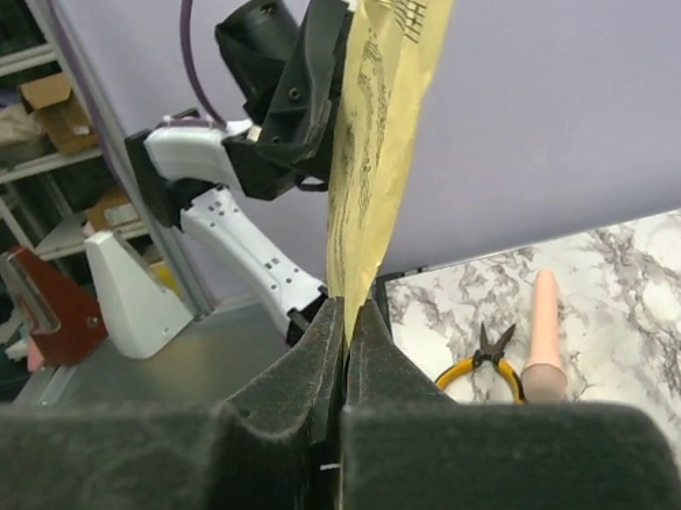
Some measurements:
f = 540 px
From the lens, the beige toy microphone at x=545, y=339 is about 61 cm away.
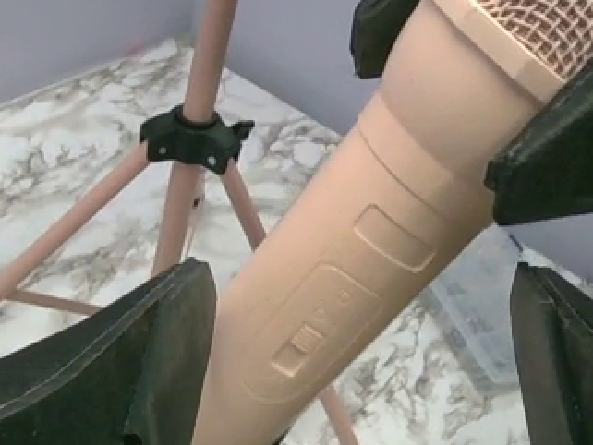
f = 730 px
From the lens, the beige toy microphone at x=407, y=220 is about 13 cm away.
